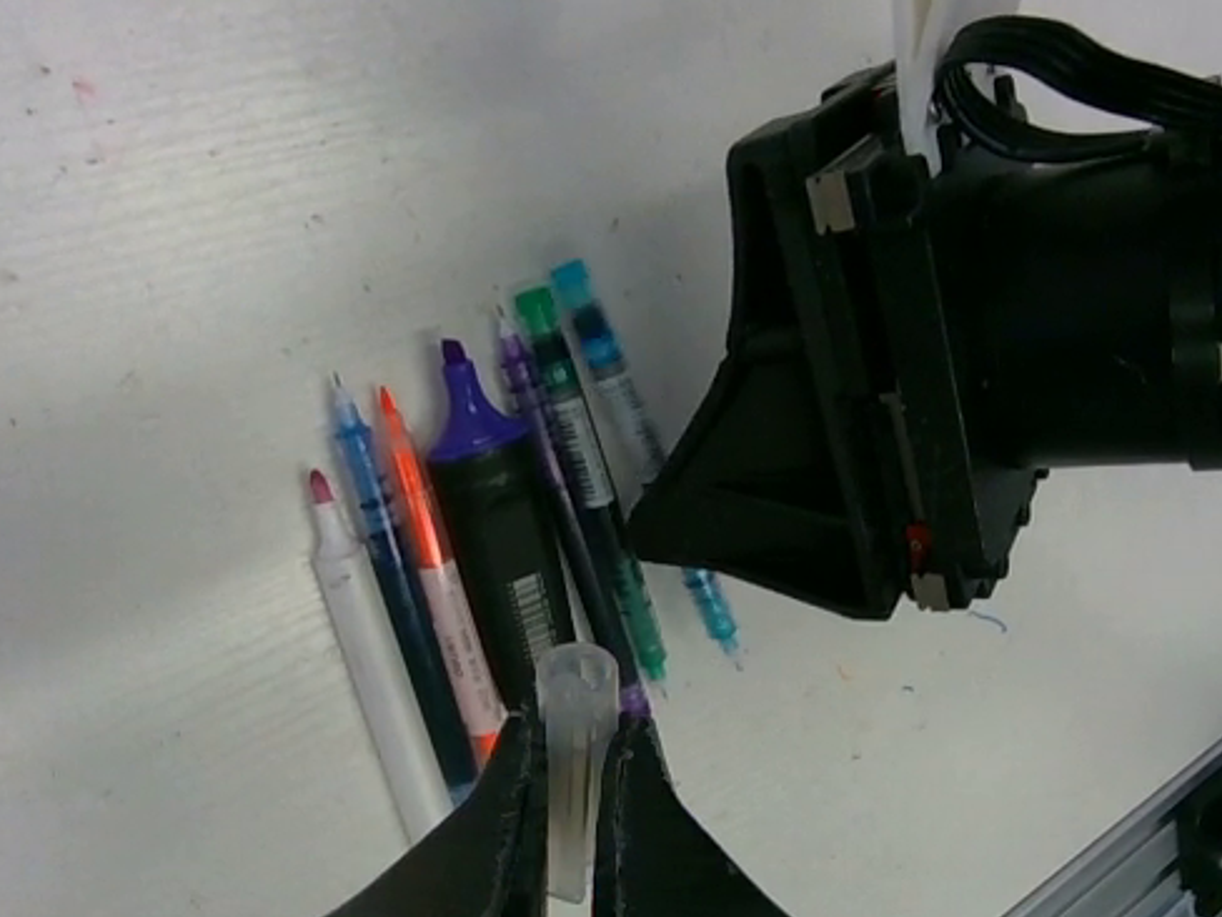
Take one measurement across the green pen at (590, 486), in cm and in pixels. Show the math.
True size: about 11.6 cm
Opposite edges: (527, 290), (654, 681)
Apparent size = sqrt((654 - 527)^2 + (681 - 290)^2) = 411 px
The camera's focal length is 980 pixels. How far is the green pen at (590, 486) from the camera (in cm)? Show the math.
Distance from the camera = focal length * true size / apparent size = 980 * 11.6 / 411 = 27.7 cm
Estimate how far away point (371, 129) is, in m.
0.223
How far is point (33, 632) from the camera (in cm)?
20.7
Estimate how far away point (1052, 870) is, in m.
0.427
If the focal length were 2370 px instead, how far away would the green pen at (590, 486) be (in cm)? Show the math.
Distance from the camera = focal length * true size / apparent size = 2370 * 11.6 / 411 = 66.9 cm
